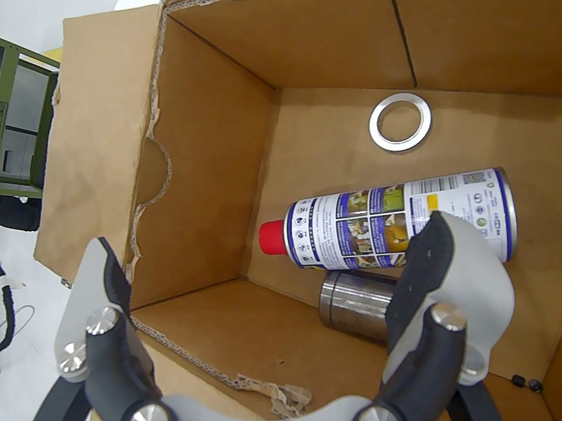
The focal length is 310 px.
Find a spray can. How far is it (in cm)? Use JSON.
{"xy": [366, 228], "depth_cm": 22.4}
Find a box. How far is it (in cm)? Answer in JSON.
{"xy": [541, 27], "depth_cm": 14.0}
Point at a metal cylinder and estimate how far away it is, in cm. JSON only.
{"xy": [354, 300], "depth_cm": 24.6}
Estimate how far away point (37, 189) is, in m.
1.495
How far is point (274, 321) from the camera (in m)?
0.268
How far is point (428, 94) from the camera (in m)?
0.257
